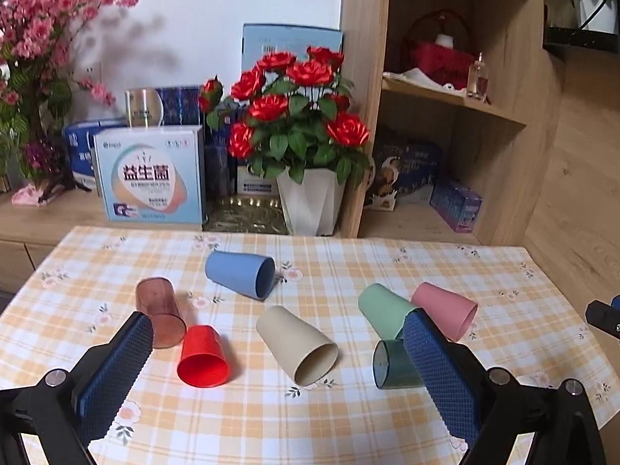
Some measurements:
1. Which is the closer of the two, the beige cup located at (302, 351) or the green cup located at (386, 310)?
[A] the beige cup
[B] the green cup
[A] the beige cup
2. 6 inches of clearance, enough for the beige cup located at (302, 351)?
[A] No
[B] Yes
[B] Yes
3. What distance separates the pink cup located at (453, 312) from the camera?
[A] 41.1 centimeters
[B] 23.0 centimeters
[A] 41.1 centimeters
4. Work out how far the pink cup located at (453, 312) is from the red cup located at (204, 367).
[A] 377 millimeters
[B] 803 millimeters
[A] 377 millimeters
